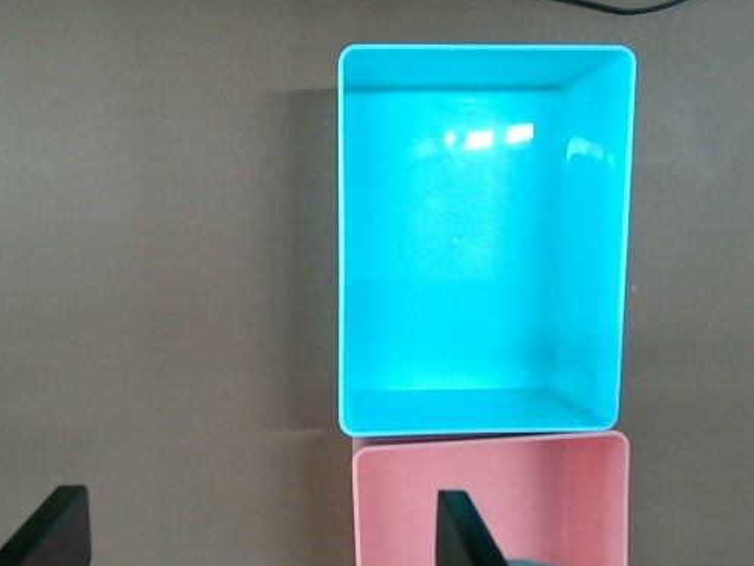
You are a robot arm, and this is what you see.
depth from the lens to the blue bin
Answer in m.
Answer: 0.583 metres
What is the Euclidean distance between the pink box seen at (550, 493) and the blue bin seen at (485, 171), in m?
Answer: 0.339 metres
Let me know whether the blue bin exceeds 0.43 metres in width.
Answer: no
